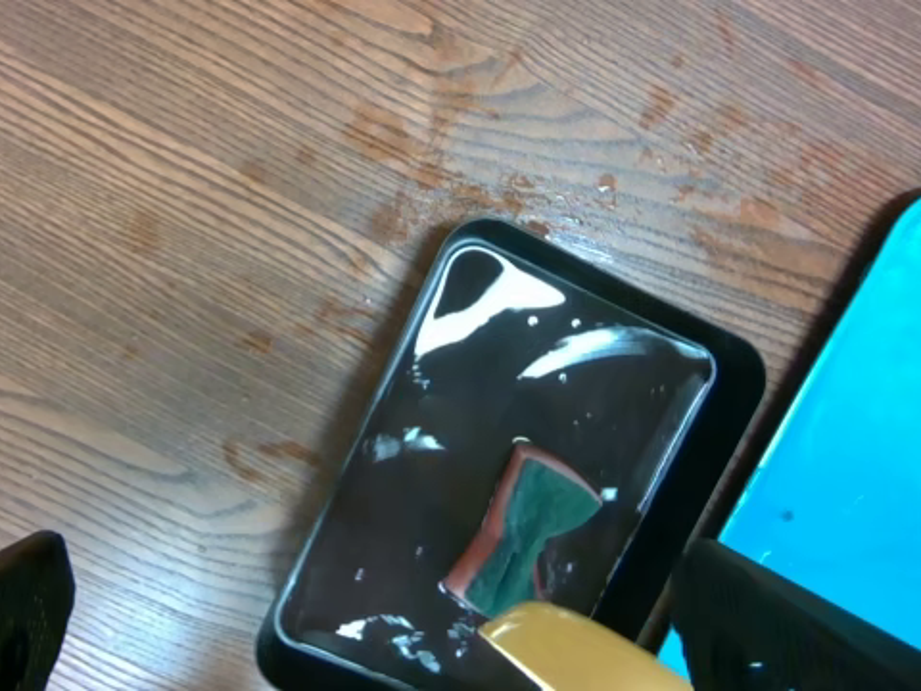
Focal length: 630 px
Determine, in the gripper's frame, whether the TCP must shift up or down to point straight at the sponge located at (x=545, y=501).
Down

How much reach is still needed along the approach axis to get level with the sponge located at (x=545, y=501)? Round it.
Approximately 21 centimetres

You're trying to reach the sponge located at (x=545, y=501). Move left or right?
Right

